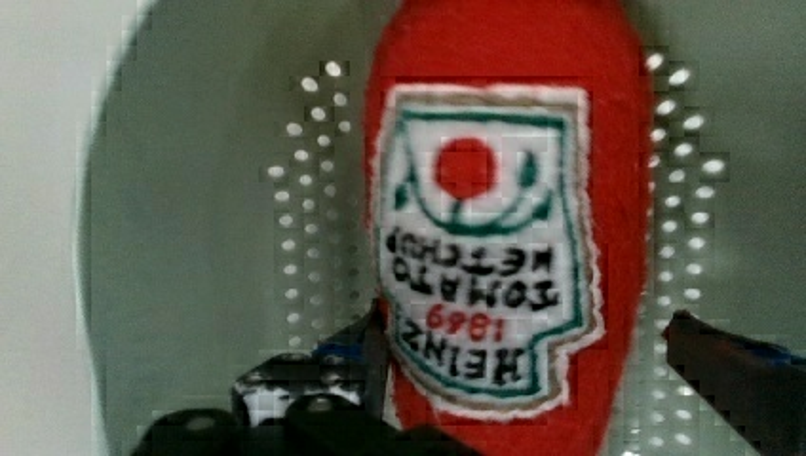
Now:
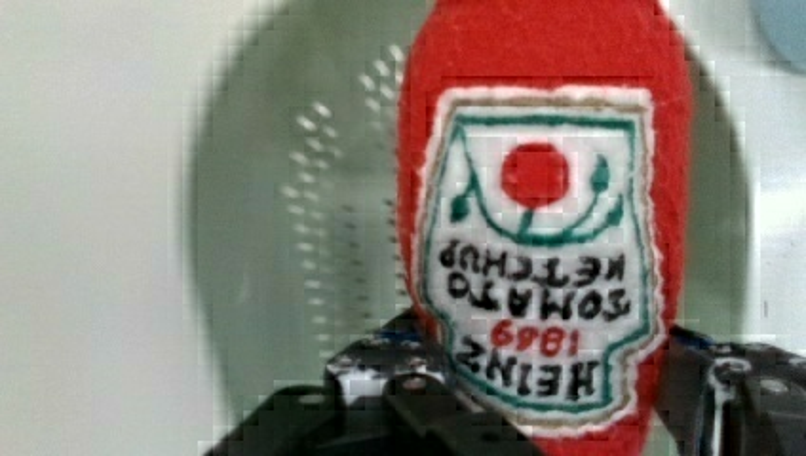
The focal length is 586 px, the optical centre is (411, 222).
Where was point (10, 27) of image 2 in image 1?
out of view
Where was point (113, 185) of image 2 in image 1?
out of view
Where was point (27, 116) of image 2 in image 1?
out of view
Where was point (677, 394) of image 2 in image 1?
on the gripper
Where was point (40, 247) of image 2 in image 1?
out of view
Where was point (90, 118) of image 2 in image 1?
out of view
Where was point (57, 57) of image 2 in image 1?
out of view
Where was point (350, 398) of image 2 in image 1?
on the gripper
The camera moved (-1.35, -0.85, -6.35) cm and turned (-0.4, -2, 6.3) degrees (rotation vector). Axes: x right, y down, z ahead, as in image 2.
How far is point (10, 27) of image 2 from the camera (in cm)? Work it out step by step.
In image 1: out of view, so can't triangulate
Depth by eye ≈ 24.6 cm
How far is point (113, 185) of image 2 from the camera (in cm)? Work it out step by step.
In image 1: out of view, so can't triangulate
Depth by eye ≈ 23.9 cm
